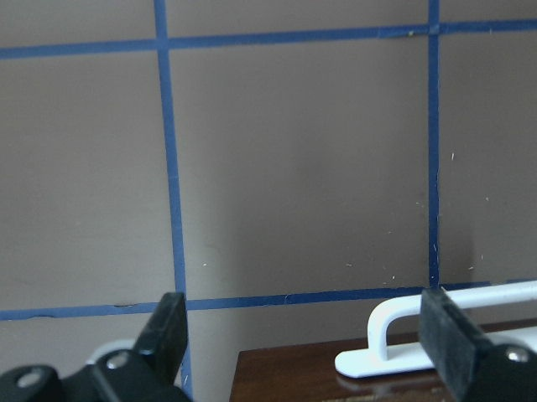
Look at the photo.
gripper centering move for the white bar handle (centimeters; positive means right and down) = (6.3, 3.6)
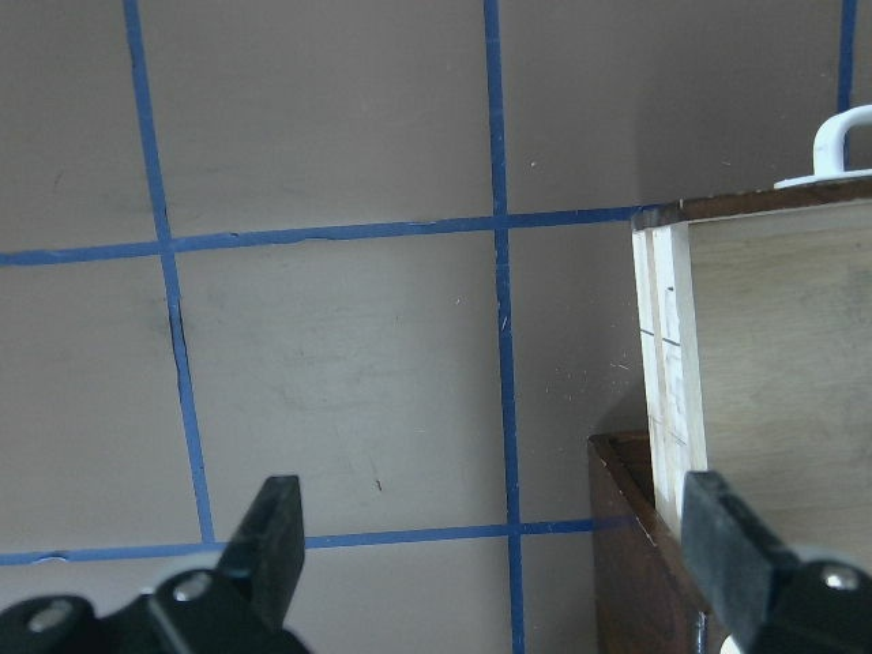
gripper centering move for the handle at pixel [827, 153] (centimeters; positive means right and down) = (16.5, -8.9)
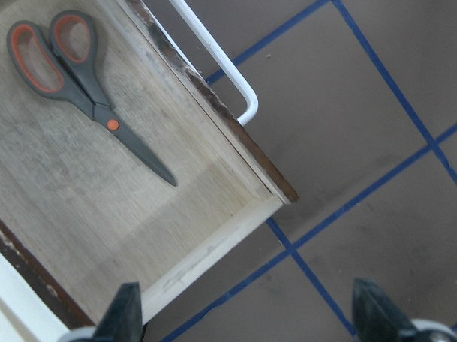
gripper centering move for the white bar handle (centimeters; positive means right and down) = (-4.6, -17.8)
